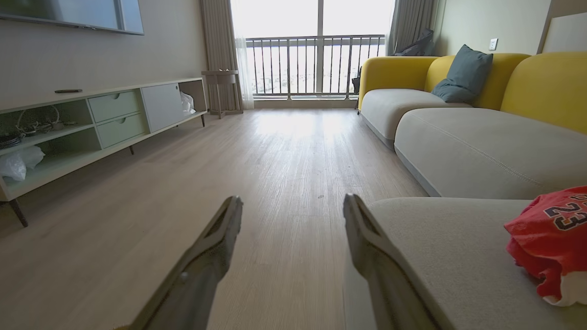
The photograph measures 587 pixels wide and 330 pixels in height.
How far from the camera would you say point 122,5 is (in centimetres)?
183.2

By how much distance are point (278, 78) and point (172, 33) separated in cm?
153.0

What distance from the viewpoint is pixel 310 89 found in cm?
372.1

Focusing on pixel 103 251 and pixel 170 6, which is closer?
pixel 103 251

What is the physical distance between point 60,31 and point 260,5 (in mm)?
2543

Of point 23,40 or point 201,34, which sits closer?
point 23,40

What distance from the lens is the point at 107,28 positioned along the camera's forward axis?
66.92 inches

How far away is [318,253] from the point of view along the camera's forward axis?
2.901 feet

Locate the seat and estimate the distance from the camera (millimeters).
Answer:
(449, 264), 338 millimeters

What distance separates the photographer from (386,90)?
2261mm

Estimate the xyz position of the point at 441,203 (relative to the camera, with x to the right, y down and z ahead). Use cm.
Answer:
(27.9, 7.2, 48.0)

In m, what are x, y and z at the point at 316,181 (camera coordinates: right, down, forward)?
(0.126, 0.093, 1.401)

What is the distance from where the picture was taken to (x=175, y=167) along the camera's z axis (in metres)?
1.65

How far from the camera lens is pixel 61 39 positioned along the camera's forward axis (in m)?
1.45

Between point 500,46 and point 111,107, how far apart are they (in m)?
2.65

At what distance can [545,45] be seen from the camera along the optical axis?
1.40m

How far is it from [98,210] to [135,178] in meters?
0.35

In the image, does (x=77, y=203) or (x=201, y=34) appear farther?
(x=201, y=34)
